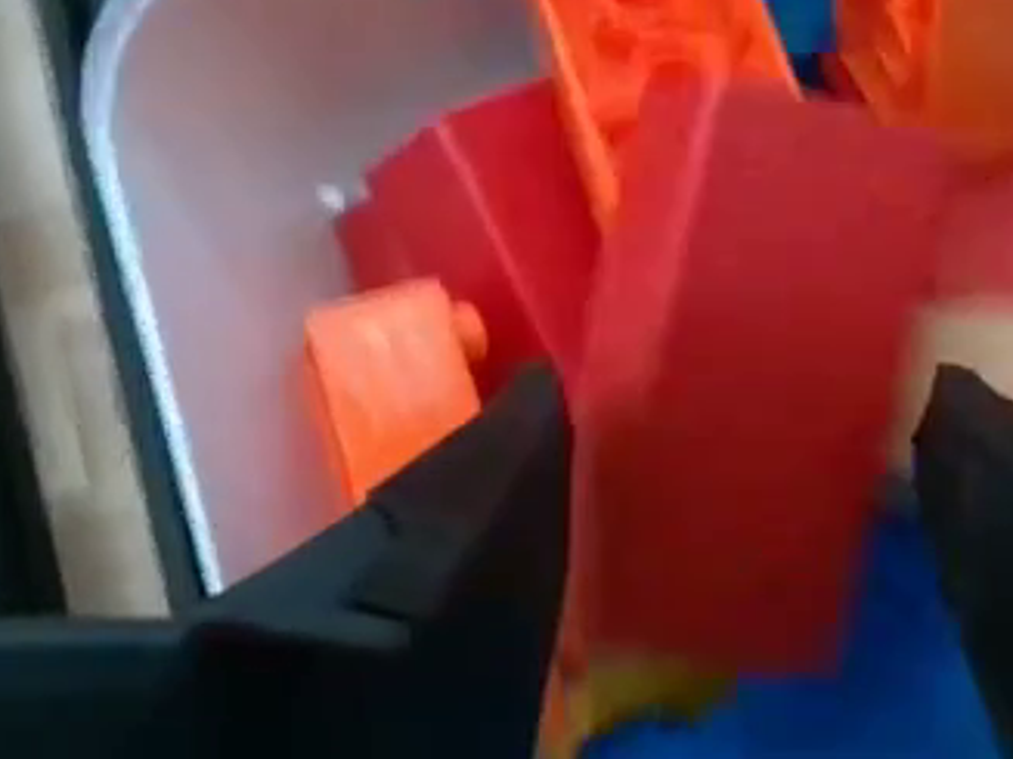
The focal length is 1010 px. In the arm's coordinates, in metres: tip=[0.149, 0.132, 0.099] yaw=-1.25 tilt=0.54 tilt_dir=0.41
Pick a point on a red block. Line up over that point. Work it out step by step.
Red block: at (766, 264)
Where the gripper would land: (739, 422)
Error right in the image ~ 0.002 m
Error up in the image ~ 0.015 m
Image right, in the arm's axes = (cos(yaw), sin(yaw)) = (cos(-1.25), sin(-1.25)) = (0.315, -0.949)
Image up, in the arm's axes = (-sin(yaw), cos(yaw)) = (0.949, 0.315)
Move = error right * image right + error up * image up = 0.002 * (0.315, -0.949) + 0.015 * (0.949, 0.315) = (0.015, 0.003) m
Goal = tip + move = (0.149, 0.132) + (0.015, 0.003) = (0.164, 0.135) m
Length of the move = sqrt(0.015**2 + 0.003**2) = 0.015 m
Lined up before moving (within 0.02 m)? 0.015 < 0.02, so yes
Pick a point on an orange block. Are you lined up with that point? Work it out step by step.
Orange block: at (649, 4)
Where the gripper would land: (739, 422)
Error right in the image ~ -0.012 m
Error up in the image ~ 0.062 m
Image right, in the arm's axes = (cos(yaw), sin(yaw)) = (cos(-1.25), sin(-1.25)) = (0.315, -0.949)
Image up, in the arm's axes = (-sin(yaw), cos(yaw)) = (0.949, 0.315)
Move = error right * image right + error up * image up = -0.012 * (0.315, -0.949) + 0.062 * (0.949, 0.315) = (0.055, 0.031) m
Goal = tip + move = (0.149, 0.132) + (0.055, 0.031) = (0.204, 0.163) m
Length of the move = sqrt(0.055**2 + 0.031**2) = 0.063 m
Lined up (within 0.02 m)? 0.063 >= 0.02, so no
